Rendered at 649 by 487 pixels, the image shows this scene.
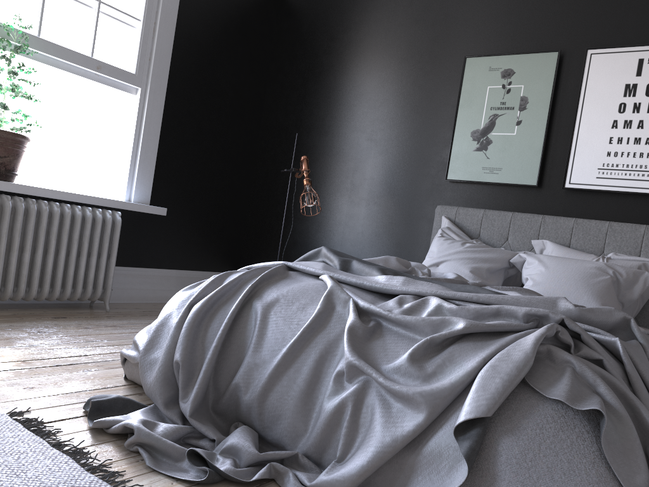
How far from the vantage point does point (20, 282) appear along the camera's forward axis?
4016mm

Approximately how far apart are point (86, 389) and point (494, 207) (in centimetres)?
338

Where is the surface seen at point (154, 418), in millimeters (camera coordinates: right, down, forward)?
(-693, 665, 2289)

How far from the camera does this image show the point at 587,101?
424 cm

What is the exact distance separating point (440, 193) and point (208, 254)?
98.2 inches

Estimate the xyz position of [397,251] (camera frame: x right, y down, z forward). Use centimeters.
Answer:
(66, -3, 515)

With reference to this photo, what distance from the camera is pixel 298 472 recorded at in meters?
1.95

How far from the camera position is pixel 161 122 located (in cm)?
521

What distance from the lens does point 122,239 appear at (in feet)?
16.6

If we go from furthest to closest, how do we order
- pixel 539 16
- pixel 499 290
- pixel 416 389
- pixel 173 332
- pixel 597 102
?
pixel 539 16 > pixel 597 102 > pixel 499 290 > pixel 173 332 > pixel 416 389

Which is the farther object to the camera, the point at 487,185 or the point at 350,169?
the point at 350,169

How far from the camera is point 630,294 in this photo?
3.56 meters

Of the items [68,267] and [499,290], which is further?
[68,267]

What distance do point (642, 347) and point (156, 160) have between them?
4.37 metres

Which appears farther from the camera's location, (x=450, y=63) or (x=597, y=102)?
(x=450, y=63)

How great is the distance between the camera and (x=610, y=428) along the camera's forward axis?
1.65m

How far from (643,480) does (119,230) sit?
13.2 feet

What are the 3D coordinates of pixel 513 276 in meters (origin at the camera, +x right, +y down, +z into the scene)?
(1.41, 0.16, 4.20)

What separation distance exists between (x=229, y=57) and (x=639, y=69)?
372 cm

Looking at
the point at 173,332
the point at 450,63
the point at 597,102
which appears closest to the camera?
the point at 173,332

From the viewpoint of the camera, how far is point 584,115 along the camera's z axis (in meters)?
4.24

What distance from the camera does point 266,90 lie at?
20.4 ft

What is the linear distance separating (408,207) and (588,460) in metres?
3.68
